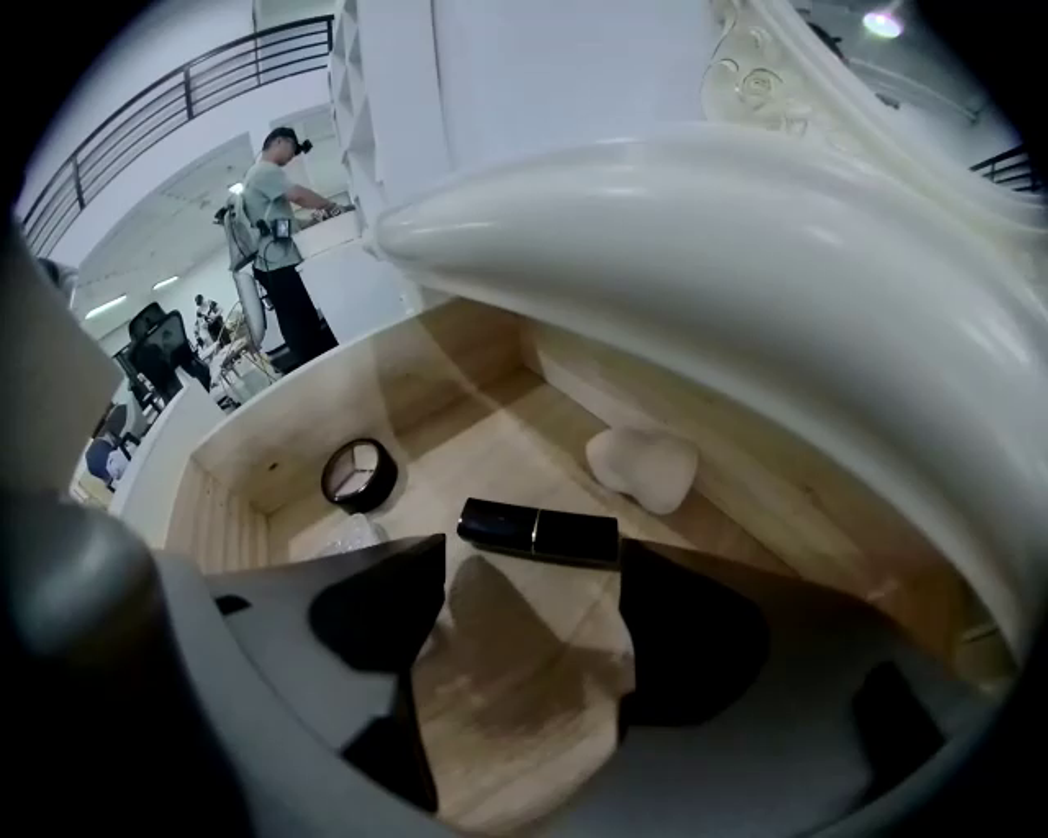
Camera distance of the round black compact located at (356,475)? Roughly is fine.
About 0.14 metres.

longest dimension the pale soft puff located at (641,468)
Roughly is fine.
About 0.06 metres.

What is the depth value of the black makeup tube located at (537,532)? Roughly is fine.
About 0.11 metres.

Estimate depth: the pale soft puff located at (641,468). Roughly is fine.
About 0.11 metres.

